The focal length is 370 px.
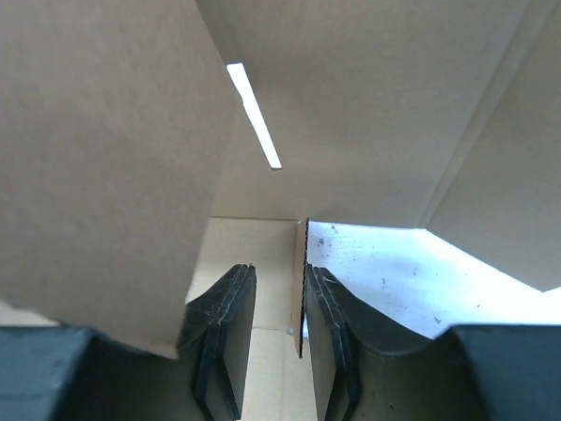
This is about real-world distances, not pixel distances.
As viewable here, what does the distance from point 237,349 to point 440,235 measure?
132 millimetres

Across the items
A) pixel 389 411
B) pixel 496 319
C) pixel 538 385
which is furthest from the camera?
pixel 496 319

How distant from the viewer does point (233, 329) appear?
0.339ft

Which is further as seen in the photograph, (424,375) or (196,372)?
(196,372)

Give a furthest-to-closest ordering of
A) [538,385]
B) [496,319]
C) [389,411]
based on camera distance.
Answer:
[496,319] > [389,411] > [538,385]

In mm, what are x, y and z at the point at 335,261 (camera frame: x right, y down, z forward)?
(30, 28, 200)

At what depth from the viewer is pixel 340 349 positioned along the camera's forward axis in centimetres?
7.9

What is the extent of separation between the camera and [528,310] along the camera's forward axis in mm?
179

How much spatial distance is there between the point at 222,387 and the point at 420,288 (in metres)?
0.13

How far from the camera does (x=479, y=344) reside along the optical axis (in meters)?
0.03

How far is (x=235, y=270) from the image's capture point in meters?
0.14

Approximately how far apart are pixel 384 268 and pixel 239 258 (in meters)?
0.08

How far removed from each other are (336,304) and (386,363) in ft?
0.18

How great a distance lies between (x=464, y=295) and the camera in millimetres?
185

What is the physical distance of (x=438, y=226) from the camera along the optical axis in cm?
18.8

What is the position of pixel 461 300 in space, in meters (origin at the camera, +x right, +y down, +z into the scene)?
(0.092, 0.045, 0.185)

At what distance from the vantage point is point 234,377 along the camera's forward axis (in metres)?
0.11

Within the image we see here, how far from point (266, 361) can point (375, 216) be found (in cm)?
9.5

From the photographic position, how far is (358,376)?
0.06 metres

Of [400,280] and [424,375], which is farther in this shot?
[400,280]

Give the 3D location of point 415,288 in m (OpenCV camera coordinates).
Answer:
(0.070, 0.040, 0.191)

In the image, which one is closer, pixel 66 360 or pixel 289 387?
pixel 66 360

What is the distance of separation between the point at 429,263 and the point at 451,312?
1.03 inches
